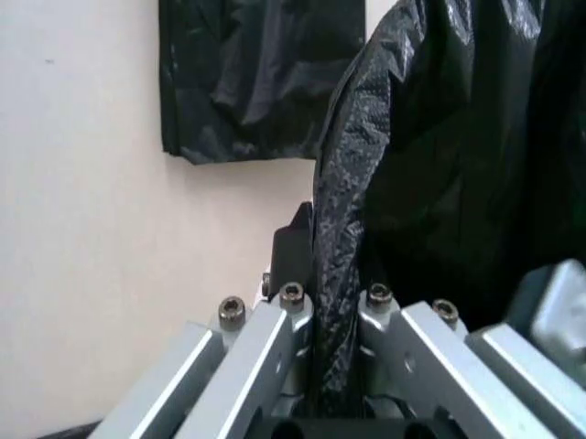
What's the depth to pixel 280,82?
Pixel 280,82 sits about 16.9 in away.
What distance separates pixel 213,138 from the camera?
About 18.0 in from the camera.
Could you estimate how far pixel 35,266 is from the camera?
Close to 17.2 in.
which of pixel 227,53 and pixel 363,94 does the camera see from farther away
Pixel 227,53 is further away.
Estimate the distance between the camera and pixel 43,316.
It's about 17.9 in away.
